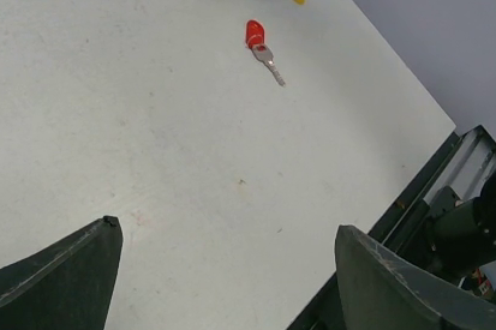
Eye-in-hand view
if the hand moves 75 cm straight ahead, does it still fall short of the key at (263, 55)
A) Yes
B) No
B
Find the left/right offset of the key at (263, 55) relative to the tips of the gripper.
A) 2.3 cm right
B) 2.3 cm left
A
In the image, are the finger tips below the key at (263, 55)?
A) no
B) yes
B
